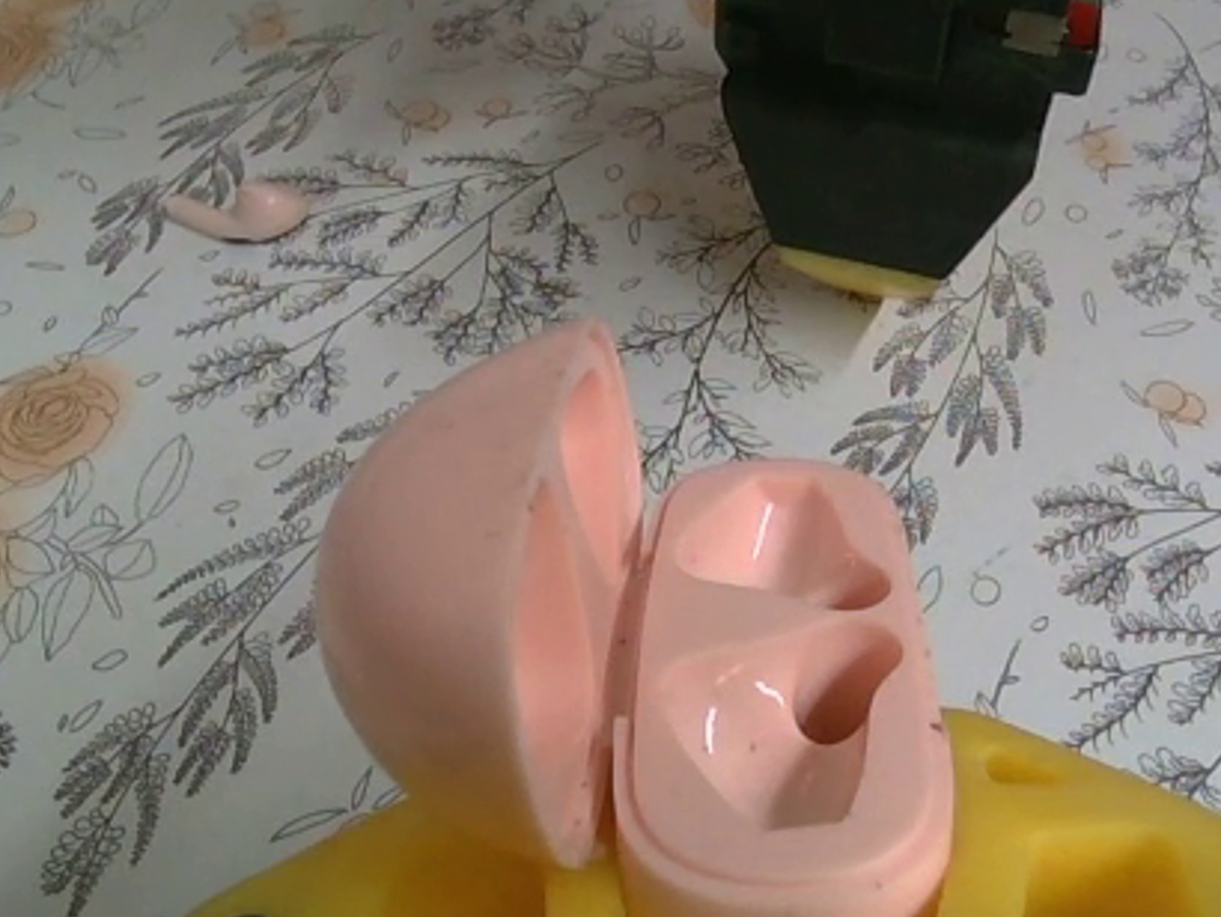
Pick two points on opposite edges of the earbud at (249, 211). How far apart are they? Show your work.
Real size ≈ 3.5 cm
Edge pixels: (165, 211), (308, 211)
Size in pixels = 308 - 165 = 143 px
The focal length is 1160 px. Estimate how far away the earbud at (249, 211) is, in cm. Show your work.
Depth = focal length · real size / size in pixels = 1160 · 3.5 / 143 = 28.4 cm
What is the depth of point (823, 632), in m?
0.08
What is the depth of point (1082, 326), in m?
0.27
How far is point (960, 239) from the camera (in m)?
0.23
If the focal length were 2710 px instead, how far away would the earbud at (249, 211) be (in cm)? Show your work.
Depth = focal length · real size / size in pixels = 2710 · 3.5 / 143 = 66.3 cm
